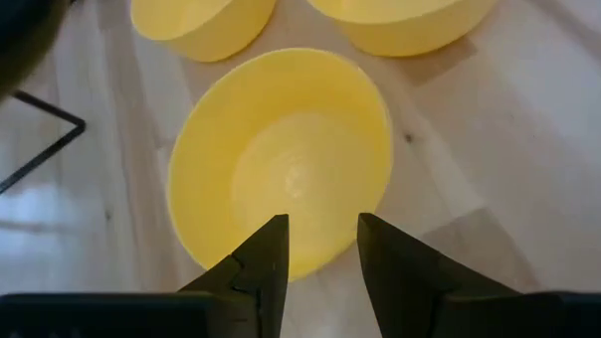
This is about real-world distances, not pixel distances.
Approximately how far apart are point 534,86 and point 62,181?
0.368 meters

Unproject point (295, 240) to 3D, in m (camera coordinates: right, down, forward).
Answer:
(-0.003, 0.040, 0.181)

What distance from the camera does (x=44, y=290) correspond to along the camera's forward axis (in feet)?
0.839

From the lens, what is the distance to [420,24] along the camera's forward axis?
15.4 centimetres

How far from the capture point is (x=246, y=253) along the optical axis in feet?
0.243

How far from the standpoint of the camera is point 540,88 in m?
0.158

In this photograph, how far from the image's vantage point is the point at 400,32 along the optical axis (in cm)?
16.0

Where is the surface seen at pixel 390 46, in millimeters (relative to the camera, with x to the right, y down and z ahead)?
(49, -66, 175)

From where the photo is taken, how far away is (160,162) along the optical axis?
0.817ft

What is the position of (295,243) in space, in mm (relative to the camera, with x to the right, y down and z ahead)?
(-3, 42, 180)

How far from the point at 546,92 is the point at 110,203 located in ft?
0.979

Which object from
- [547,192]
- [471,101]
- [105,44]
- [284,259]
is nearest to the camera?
[284,259]

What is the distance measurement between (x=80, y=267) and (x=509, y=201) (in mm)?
295

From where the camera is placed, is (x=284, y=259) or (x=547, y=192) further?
(x=547, y=192)

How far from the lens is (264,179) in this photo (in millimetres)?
202

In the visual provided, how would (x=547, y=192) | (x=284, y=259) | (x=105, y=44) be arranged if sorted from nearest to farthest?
1. (x=284, y=259)
2. (x=547, y=192)
3. (x=105, y=44)

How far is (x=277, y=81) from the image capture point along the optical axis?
0.184 m

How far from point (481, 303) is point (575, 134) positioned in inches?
5.63

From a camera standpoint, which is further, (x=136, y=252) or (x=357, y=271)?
(x=136, y=252)

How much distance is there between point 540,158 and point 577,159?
0.013 meters

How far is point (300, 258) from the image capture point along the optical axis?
0.567 ft

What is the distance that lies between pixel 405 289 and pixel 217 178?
0.146 meters

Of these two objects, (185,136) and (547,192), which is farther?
(185,136)
